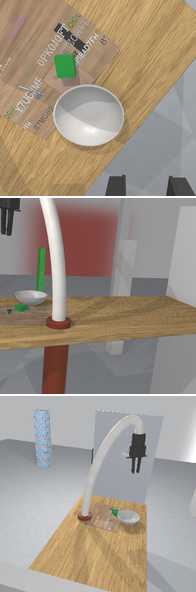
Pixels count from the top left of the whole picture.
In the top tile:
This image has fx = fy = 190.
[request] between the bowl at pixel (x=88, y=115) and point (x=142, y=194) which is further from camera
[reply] Point (x=142, y=194) is further away.
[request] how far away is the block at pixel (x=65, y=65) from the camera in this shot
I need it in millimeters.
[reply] The depth is 351 millimeters.
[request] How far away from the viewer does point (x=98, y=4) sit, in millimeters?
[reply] About 325 millimeters from the camera.
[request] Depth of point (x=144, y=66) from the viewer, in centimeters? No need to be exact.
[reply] Roughly 37 centimeters from the viewpoint.
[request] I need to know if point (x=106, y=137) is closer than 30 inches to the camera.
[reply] yep
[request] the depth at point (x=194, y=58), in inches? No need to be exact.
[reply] Somewhere near 14 inches.
